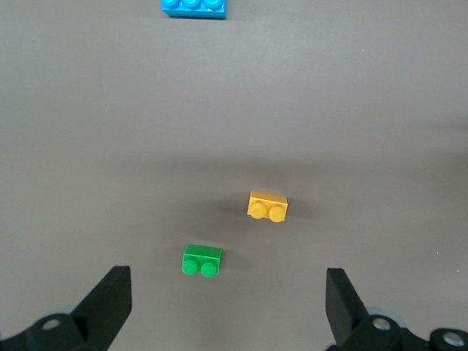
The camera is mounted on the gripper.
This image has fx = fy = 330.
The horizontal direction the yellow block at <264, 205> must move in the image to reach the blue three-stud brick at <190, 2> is left.
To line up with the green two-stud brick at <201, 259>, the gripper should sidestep left.
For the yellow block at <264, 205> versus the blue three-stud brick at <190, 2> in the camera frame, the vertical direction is down.
